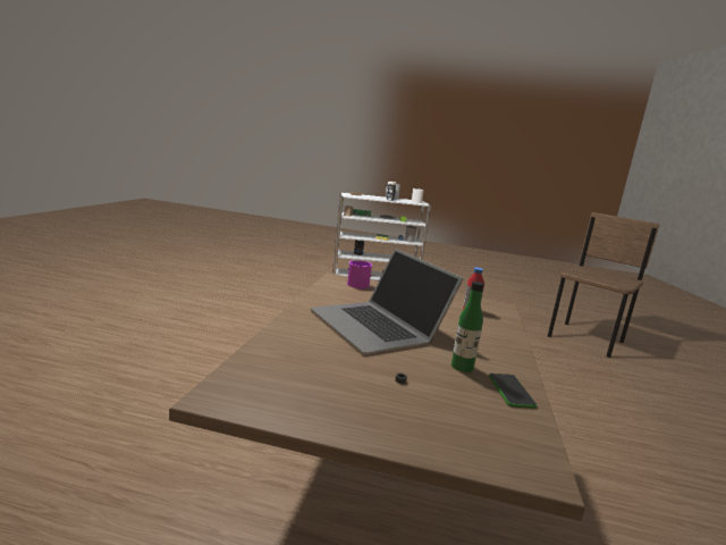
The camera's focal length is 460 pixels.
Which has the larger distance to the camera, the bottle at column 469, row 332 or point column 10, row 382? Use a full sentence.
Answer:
Of the bottle at column 469, row 332 and point column 10, row 382, the camera is farther from point column 10, row 382.
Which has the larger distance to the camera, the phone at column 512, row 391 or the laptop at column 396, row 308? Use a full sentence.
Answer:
Of the phone at column 512, row 391 and the laptop at column 396, row 308, the camera is farther from the laptop.
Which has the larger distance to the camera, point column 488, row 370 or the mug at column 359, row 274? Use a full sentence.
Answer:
Of point column 488, row 370 and the mug at column 359, row 274, the camera is farther from the mug at column 359, row 274.
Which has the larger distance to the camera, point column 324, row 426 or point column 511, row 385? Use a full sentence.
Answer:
Of point column 324, row 426 and point column 511, row 385, the camera is farther from point column 511, row 385.
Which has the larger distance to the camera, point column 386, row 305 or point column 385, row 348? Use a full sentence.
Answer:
Of point column 386, row 305 and point column 385, row 348, the camera is farther from point column 386, row 305.
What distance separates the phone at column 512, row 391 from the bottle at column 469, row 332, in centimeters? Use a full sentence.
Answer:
The Euclidean distance from the phone at column 512, row 391 to the bottle at column 469, row 332 measures 17 cm.
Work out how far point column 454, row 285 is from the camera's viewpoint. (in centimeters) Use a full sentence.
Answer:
The z-distance from the camera to point column 454, row 285 is 132 cm.
